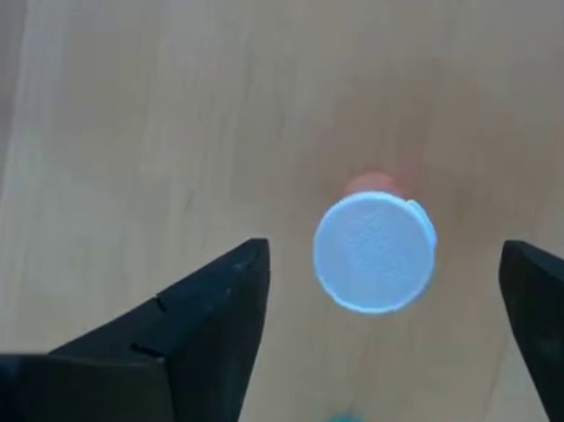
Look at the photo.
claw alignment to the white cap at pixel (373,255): 3 mm to the left, 7 mm up
